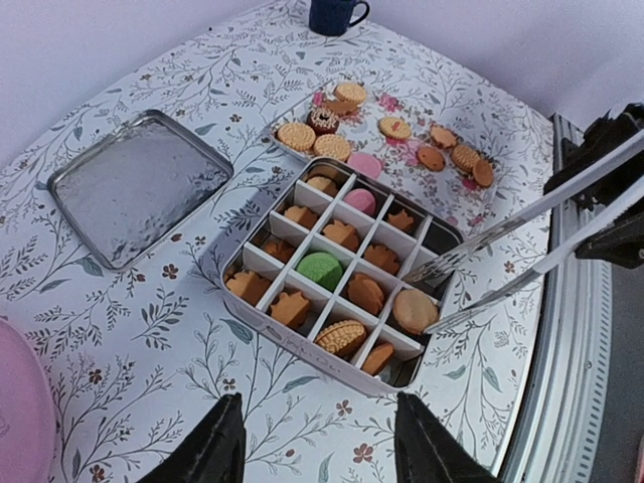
### Write the position of the tin lid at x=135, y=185 relative to the camera as x, y, z, in inches, using the axes x right, y down, z forward.
-8.4, -2.4, 14.1

